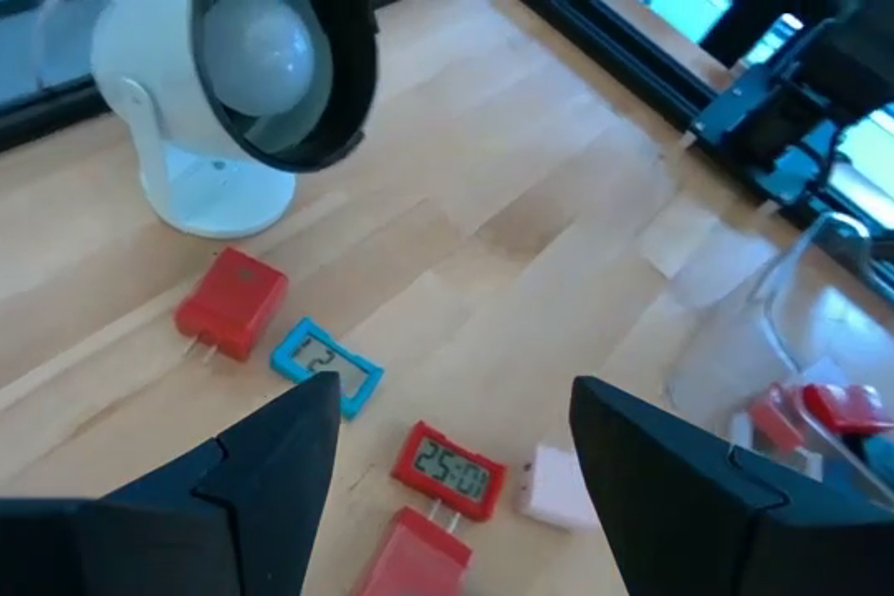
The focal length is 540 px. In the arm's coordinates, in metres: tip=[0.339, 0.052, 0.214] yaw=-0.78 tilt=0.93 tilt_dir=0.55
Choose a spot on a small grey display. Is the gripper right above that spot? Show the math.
Small grey display: at (451, 467)
Going straight down, the gripper lands at: (301, 541)
Offset right in the image ≈ 0.083 m
Offset up in the image ≈ 0.043 m
Image right, in the arm's axes = (cos(yaw), sin(yaw)) = (cos(-0.78), sin(-0.78)) = (0.711, -0.703)
Image up, in the arm's axes = (-sin(yaw), cos(yaw)) = (0.703, 0.711)
Move = offset right · image right + offset up · image up = 0.083 · (0.711, -0.703) + 0.043 · (0.703, 0.711) = (0.089, -0.028) m
Target = tip + move = (0.339, 0.052) + (0.089, -0.028) = (0.428, 0.024) m
Length of the move = √(0.089² + (-0.028)²) = 0.093 m
Lined up (within 0.02 m)? 0.093 ≥ 0.02, so no
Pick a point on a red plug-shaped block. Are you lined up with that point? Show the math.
Red plug-shaped block: at (232, 305)
Going straight down, the gripper lands at: (301, 541)
Offset right in the image ≈ -0.057 m
Offset up in the image ≈ 0.123 m
Image right, in the arm's axes = (cos(yaw), sin(yaw)) = (cos(-0.78), sin(-0.78)) = (0.711, -0.703)
Image up, in the arm's axes = (-sin(yaw), cos(yaw)) = (0.703, 0.711)
Move = offset right · image right + offset up · image up = -0.057 · (0.711, -0.703) + 0.123 · (0.703, 0.711) = (0.046, 0.128) m
Target = tip + move = (0.339, 0.052) + (0.046, 0.128) = (0.385, 0.180) m
Length of the move = √(0.046² + 0.128²) = 0.136 m
Lined up (within 0.02 m)? 0.136 ≥ 0.02, so no
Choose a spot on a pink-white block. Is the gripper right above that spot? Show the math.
Pink-white block: at (552, 485)
Going straight down, the gripper lands at: (301, 541)
Offset right in the image ≈ 0.141 m
Offset up in the image ≈ 0.032 m
Image right, in the arm's axes = (cos(yaw), sin(yaw)) = (cos(-0.78), sin(-0.78)) = (0.711, -0.703)
Image up, in the arm's axes = (-sin(yaw), cos(yaw)) = (0.703, 0.711)
Move = offset right · image right + offset up · image up = 0.141 · (0.711, -0.703) + 0.032 · (0.703, 0.711) = (0.123, -0.076) m
Target = tip + move = (0.339, 0.052) + (0.123, -0.076) = (0.462, -0.024) m
Length of the move = √(0.123² + (-0.076)²) = 0.145 m
Lined up (within 0.02 m)? 0.145 ≥ 0.02, so no
